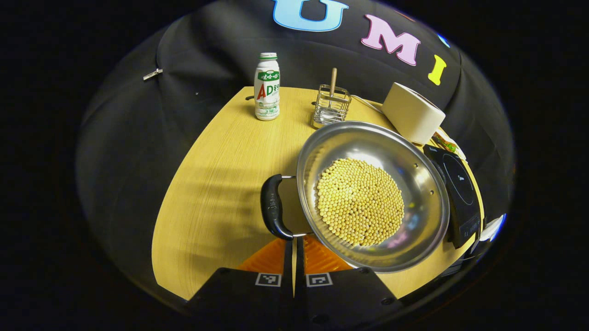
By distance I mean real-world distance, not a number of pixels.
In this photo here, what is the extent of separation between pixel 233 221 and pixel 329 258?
0.148 m

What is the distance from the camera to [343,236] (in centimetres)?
18.3

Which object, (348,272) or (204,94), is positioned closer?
(348,272)

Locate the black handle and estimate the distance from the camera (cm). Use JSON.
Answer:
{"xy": [272, 207], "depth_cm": 12.5}

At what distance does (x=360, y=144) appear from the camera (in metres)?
0.269

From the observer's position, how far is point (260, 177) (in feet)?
0.793

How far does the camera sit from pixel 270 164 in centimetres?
26.3

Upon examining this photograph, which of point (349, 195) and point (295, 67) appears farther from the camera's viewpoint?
point (295, 67)

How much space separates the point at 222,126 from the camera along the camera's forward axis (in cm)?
31.6

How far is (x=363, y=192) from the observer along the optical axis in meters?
0.232

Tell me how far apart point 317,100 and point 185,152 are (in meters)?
0.636

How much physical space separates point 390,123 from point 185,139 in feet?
2.866

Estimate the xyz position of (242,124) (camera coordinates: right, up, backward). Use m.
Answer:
(-0.135, 0.122, -0.330)

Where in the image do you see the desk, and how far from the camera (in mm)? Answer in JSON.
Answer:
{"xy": [216, 184], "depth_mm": 218}

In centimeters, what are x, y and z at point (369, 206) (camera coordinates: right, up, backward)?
(11.6, -7.0, -21.6)

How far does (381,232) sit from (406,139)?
21.0 centimetres

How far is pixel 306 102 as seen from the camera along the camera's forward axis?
1.486ft

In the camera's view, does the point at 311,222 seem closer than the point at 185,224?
Yes

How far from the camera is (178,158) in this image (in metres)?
0.525
